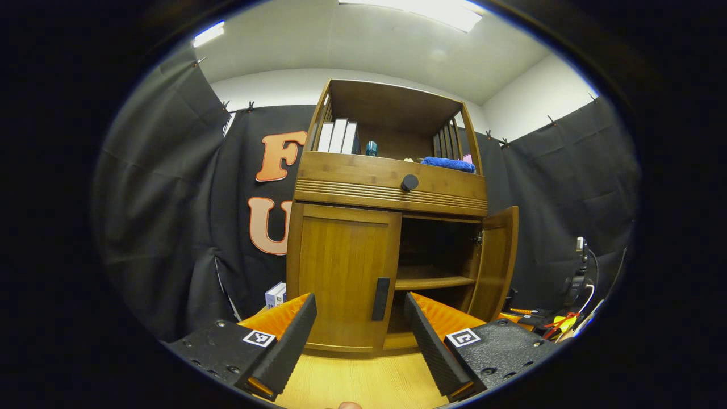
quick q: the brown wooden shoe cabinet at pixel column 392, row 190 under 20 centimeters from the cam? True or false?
false
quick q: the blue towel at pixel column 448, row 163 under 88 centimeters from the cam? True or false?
true
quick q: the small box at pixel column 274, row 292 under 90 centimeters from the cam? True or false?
true
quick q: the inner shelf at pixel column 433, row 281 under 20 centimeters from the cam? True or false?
false
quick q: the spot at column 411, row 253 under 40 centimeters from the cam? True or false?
false
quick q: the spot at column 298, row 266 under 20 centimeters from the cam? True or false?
false
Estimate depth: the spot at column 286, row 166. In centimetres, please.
85.5 centimeters
